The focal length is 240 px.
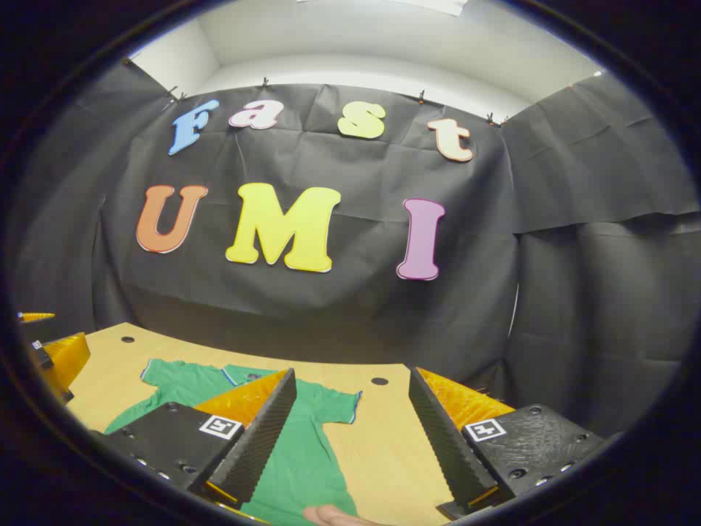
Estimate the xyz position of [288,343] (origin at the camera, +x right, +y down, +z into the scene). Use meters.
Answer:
(-0.208, 0.305, 0.730)

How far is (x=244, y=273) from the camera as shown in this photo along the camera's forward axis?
0.716m

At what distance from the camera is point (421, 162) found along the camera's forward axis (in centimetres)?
88.6

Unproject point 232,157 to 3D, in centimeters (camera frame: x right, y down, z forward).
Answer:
(-47.1, -48.0, 76.6)

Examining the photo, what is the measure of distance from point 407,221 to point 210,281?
71.8cm

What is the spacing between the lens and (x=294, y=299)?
2.375 feet

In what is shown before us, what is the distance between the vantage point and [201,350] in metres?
0.624

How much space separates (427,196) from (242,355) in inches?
36.72

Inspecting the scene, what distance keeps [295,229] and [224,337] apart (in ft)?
1.615

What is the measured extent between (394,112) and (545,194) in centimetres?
82.8

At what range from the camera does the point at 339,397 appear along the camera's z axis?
51.6cm

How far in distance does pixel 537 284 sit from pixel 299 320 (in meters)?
0.887

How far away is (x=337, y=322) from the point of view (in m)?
0.748

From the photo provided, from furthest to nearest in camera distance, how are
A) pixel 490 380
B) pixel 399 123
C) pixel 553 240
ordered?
pixel 399 123, pixel 490 380, pixel 553 240

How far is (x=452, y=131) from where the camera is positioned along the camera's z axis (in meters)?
0.937

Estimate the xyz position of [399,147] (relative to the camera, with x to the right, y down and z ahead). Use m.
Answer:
(0.206, -0.570, 0.892)

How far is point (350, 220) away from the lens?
79.1 centimetres

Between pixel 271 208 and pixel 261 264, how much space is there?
223 mm

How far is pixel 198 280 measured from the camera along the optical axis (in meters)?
0.686

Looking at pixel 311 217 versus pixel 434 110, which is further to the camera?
pixel 434 110

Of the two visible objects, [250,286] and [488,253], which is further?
[488,253]

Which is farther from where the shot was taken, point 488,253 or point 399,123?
point 399,123

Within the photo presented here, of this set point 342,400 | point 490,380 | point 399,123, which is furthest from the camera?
point 399,123
